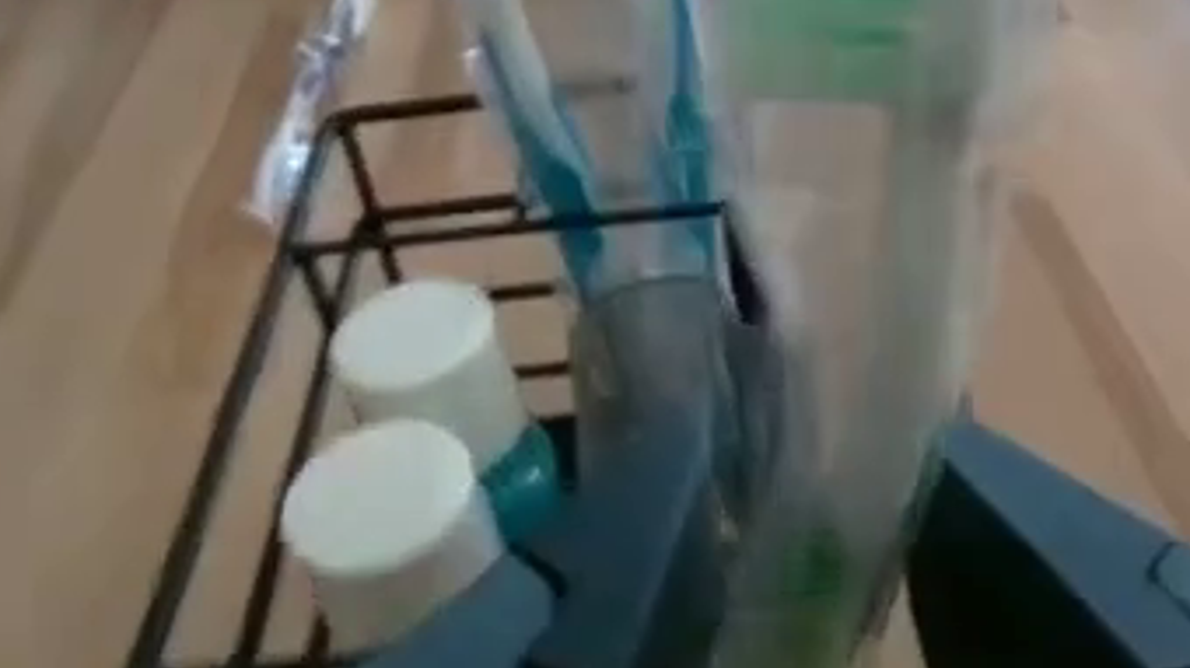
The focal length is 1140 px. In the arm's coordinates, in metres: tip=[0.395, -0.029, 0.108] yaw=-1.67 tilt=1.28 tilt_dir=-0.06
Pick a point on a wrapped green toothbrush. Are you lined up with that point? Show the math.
Wrapped green toothbrush: at (859, 64)
Spot straight below the gripper: (825, 458)
Offset right in the image ≈ 0.005 m
Offset up in the image ≈ 0.002 m
Image right, in the arm's axes = (cos(yaw), sin(yaw)) = (cos(-1.67), sin(-1.67)) = (-0.099, -0.995)
Image up, in the arm's axes = (-sin(yaw), cos(yaw)) = (0.995, -0.099)
Move = offset right × image right + offset up × image up = 0.005 × (-0.099, -0.995) + 0.002 × (0.995, -0.099) = (0.001, -0.005) m
Goal = tip + move = (0.395, -0.029) + (0.001, -0.005) = (0.396, -0.034) m
Length of the move = √(0.001² + (-0.005)²) = 0.005 m
Lined up (within 0.02 m)? 0.005 < 0.02, so yes
